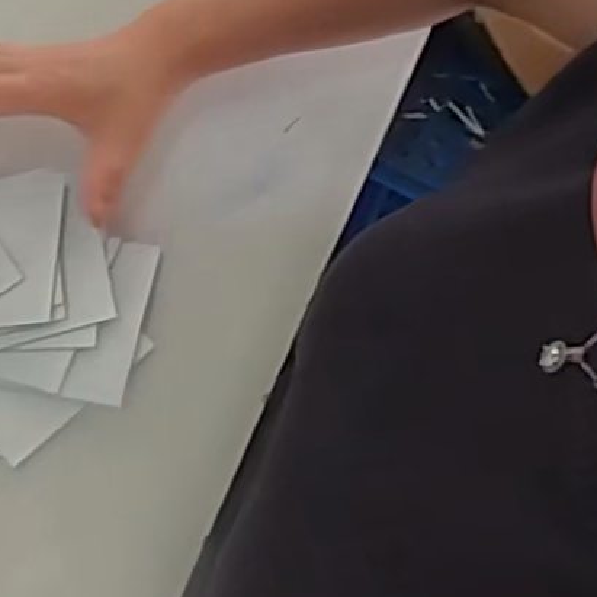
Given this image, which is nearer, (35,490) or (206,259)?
(35,490)

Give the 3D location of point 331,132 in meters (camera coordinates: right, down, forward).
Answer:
(0.019, -0.099, 0.513)

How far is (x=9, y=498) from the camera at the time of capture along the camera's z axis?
40.4 centimetres

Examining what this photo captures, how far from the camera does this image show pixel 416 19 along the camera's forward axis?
485mm

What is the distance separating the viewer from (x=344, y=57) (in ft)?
1.716

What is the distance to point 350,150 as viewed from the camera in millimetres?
508

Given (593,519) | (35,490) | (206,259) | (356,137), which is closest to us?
(593,519)

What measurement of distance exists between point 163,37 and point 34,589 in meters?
0.272

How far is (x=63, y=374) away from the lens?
0.413 m

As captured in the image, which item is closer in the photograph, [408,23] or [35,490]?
[35,490]

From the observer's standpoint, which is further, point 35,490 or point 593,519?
point 35,490

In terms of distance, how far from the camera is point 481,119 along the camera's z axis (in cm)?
99.8

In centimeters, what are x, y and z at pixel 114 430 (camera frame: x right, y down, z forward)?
(-9.0, 6.3, 42.2)

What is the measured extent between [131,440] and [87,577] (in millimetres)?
62

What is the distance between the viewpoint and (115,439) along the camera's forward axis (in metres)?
0.422

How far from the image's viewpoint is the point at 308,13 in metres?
0.465

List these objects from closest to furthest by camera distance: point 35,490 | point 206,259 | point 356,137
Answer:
1. point 35,490
2. point 206,259
3. point 356,137

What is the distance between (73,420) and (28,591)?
7.6 cm

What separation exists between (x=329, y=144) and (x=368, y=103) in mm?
37

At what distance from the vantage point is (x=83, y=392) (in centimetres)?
41.4

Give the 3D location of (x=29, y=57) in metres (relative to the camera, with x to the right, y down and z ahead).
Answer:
(-0.139, -0.125, 0.420)

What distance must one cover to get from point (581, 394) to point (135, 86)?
0.273m

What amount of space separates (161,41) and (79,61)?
0.153ft
